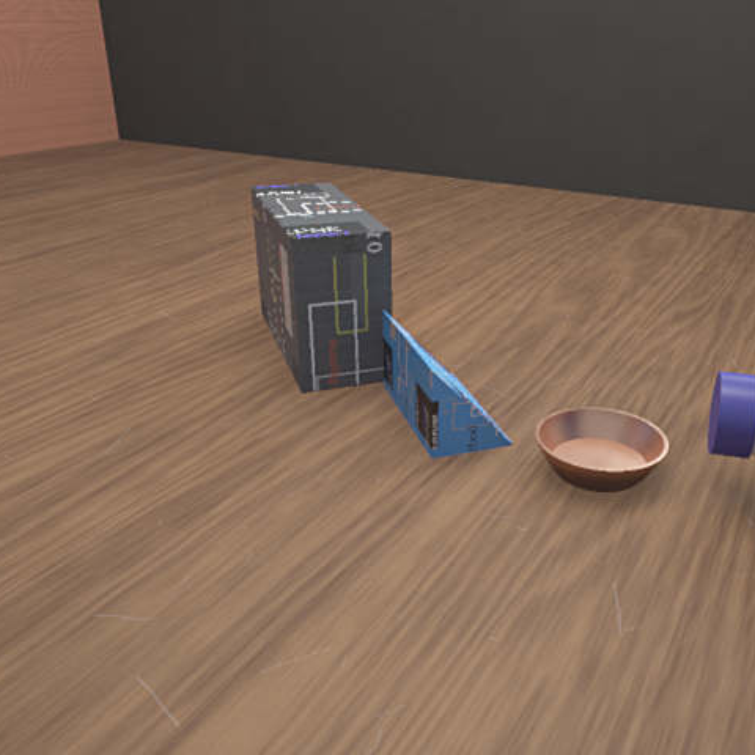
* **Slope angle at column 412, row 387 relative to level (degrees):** 90
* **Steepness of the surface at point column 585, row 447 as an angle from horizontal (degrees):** 0
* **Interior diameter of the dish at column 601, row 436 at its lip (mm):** 48
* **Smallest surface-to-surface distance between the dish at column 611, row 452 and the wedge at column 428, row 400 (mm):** 16
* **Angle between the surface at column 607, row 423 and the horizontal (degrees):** 62
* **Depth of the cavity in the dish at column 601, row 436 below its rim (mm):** 11
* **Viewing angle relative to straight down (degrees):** 66
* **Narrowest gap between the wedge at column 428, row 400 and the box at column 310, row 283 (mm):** 4
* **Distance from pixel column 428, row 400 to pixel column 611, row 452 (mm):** 75
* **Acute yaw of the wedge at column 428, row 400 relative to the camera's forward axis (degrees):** 14
